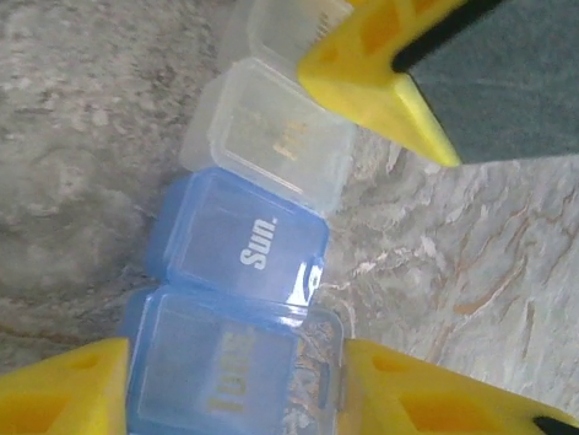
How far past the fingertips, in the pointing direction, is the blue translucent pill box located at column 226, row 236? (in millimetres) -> roughly 25 millimetres
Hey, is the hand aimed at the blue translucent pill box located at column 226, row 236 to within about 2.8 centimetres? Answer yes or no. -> yes
